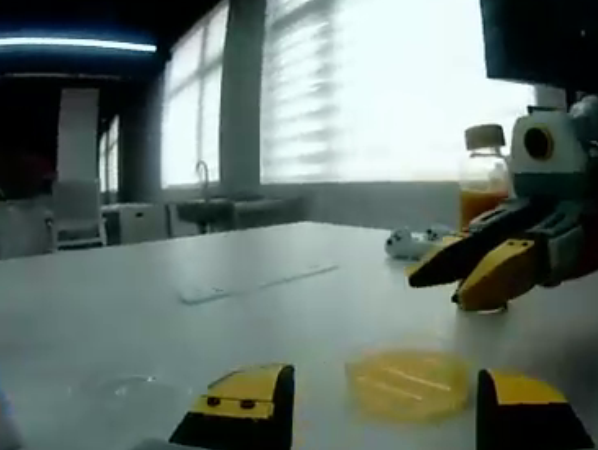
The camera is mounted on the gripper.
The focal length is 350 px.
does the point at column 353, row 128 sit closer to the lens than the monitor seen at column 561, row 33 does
no

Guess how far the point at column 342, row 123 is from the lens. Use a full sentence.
The point at column 342, row 123 lies at roughly 6.0 feet from the camera.

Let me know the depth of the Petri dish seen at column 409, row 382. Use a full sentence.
The range from the camera to the Petri dish seen at column 409, row 382 is 0.8 feet.

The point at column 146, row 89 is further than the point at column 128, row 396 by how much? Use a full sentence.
The difference in camera distance, the point at column 146, row 89 minus the point at column 128, row 396, is 14.3 feet.

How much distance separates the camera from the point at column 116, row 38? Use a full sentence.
The distance between the camera and the point at column 116, row 38 comes out to 10.7 feet.

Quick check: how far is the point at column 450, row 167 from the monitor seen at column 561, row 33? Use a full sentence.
From the point at column 450, row 167 to the monitor seen at column 561, row 33 it is 2.5 feet.

